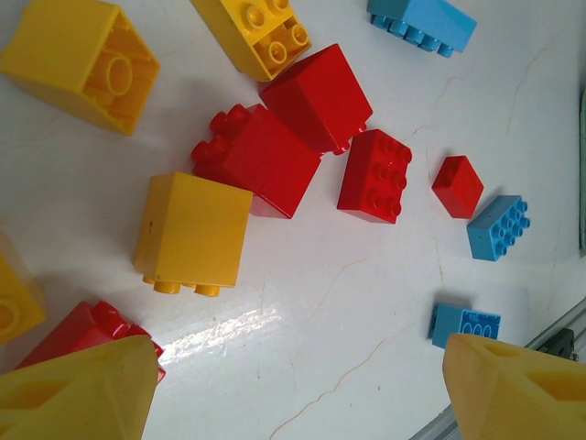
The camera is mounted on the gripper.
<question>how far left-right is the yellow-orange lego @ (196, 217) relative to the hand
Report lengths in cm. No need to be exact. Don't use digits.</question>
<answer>four centimetres to the left</answer>
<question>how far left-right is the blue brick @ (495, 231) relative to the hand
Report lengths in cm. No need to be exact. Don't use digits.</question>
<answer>sixteen centimetres to the right</answer>
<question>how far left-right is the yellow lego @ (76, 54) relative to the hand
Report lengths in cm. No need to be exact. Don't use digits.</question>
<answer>seven centimetres to the left</answer>
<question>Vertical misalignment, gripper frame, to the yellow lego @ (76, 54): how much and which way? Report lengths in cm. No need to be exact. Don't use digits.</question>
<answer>seven centimetres up</answer>
